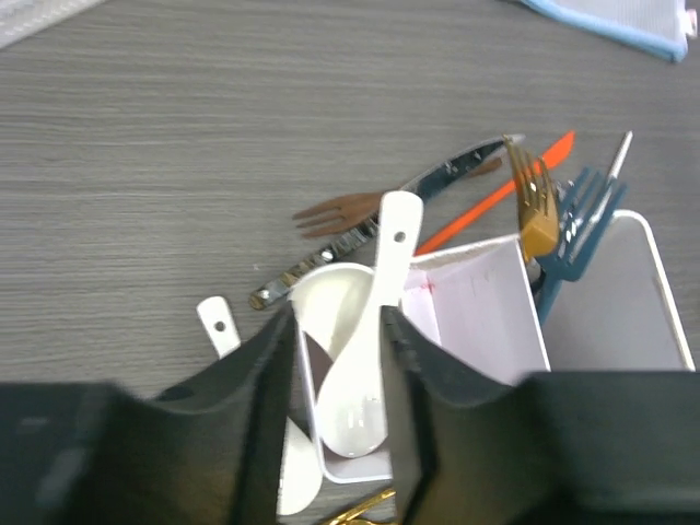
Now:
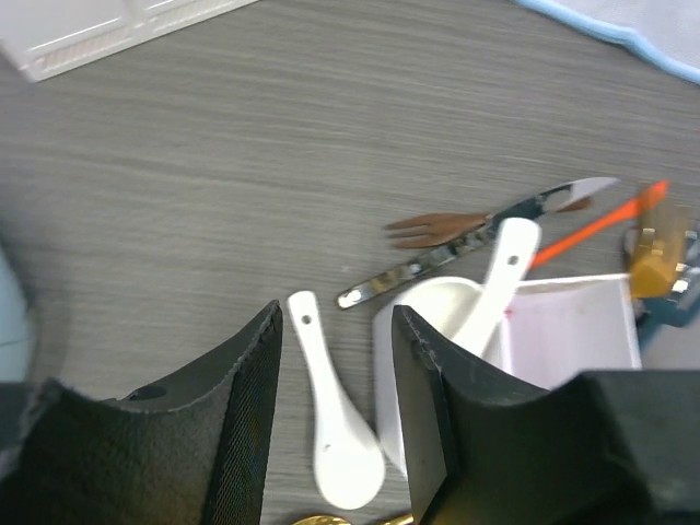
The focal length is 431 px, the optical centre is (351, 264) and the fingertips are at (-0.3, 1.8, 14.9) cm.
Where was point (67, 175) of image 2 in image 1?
out of view
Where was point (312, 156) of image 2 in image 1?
[205, 153]
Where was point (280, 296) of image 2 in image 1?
[190, 306]
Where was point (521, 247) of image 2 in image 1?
[405, 222]
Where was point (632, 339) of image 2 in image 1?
[531, 300]
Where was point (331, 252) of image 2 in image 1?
[239, 251]
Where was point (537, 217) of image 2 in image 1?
[448, 185]
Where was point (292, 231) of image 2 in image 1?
[193, 235]
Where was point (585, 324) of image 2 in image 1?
[492, 290]
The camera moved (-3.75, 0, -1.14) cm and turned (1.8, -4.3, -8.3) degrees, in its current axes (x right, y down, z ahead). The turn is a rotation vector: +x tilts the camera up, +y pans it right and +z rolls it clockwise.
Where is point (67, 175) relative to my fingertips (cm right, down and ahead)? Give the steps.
Same point in image 1: out of view, so can't triangulate
Depth by eye ≈ 28.5 cm
Right of the camera ≈ -19.0 cm
Down from the camera ≈ -6.0 cm
Offset = (right, down, depth) - fingertips = (-19.0, -6.0, 28.5) - (-0.3, 1.8, 14.9) = (-18.7, -7.8, 13.6) cm
Would the fingertips close on that exact spot? no
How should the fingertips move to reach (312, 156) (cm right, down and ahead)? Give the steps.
Same point in image 1: (205, 153)
Lens distortion: small
With the camera's turn undone = (205, 153) rotated by (-1.8, 4.3, 8.3) degrees = (257, 152)
Parallax in x = 257 - 312 = -55 px
Pixels from centre = 257 - 351 = -94 px
Depth = (focal length · move right - pixels from centre · move ahead) / parallax = (431 · (-3.75) - (-94) · (-1.14)) / (-55) = (-1616.25 - 107.16) / (-55) = -1723.41 / (-55) = 31.3 cm
Right of the camera = (x - centre x) · depth / focal length = (312 - 351) · 31.3 / 431 = -2.8 cm
Down from the camera = (y - centre y) · depth / focal length = (156 - 264) · 31.3 / 431 = -7.8 cm
Offset = (right, down, depth) - fingertips = (-2.8, -7.8, 31.3) - (-0.3, 1.8, 14.9) = (-2.5, -9.6, 16.4) cm
Would the fingertips close on that exact spot? no
